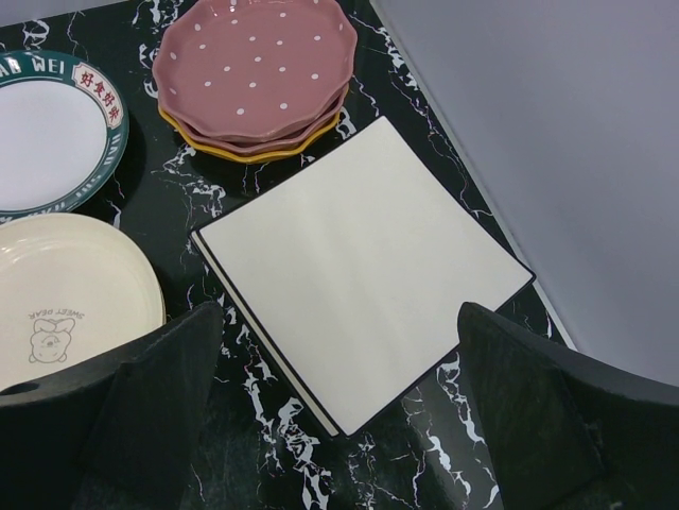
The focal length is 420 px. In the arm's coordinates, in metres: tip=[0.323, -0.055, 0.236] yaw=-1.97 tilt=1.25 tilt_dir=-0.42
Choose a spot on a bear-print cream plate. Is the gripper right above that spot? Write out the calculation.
Bear-print cream plate: pixel (81, 294)
Going straight down, the gripper lands at: (327, 375)
Error right in the picture ≈ -0.208 m
Error up in the picture ≈ 0.064 m
Picture right, in the arm's axes = (cos(yaw), sin(yaw)) = (cos(-1.97), sin(-1.97)) = (-0.389, -0.921)
Picture up, in the arm's axes = (-sin(yaw), cos(yaw)) = (0.921, -0.389)
Move = error right × picture right + error up × picture up = -0.208 × (-0.389, -0.921) + 0.064 × (0.921, -0.389) = (0.140, 0.167) m
Goal = tip + move = (0.323, -0.055) + (0.140, 0.167) = (0.463, 0.112) m
Distance to move = √(0.140² + 0.167²) = 0.218 m
Lined up (within 0.02 m)? 0.218 ≥ 0.02, so no
